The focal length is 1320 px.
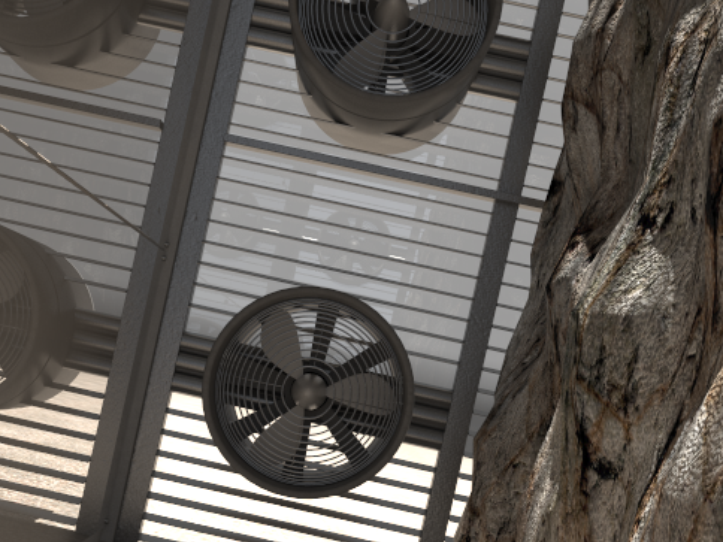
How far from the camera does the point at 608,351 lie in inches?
223

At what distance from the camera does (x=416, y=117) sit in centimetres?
1084

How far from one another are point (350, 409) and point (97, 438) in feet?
8.18

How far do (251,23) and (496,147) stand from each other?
2354 mm

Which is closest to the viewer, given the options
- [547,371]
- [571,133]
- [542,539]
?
[542,539]

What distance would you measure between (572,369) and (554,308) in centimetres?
189

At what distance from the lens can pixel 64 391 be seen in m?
8.12

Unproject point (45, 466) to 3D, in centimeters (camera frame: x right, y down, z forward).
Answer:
(-194, 120, 798)

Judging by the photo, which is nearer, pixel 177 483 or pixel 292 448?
pixel 292 448

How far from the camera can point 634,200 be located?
21.0ft

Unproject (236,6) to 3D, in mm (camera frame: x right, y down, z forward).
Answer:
(-1073, -2247, 11515)

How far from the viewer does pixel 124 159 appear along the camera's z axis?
855 centimetres

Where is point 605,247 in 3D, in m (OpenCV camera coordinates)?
(1.23, -0.11, 6.84)

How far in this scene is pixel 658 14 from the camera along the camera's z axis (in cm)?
725

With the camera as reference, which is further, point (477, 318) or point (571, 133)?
point (477, 318)

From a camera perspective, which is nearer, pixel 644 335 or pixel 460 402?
pixel 644 335

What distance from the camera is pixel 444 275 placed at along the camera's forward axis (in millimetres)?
11509

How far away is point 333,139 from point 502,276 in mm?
1871

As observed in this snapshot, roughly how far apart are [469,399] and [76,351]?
4126mm

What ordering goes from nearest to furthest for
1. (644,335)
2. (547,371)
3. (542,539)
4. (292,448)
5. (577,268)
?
(644,335) → (542,539) → (577,268) → (547,371) → (292,448)

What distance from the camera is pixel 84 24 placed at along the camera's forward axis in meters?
6.75

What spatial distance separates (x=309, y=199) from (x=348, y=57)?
4.67 ft

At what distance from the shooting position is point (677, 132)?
19.3 ft
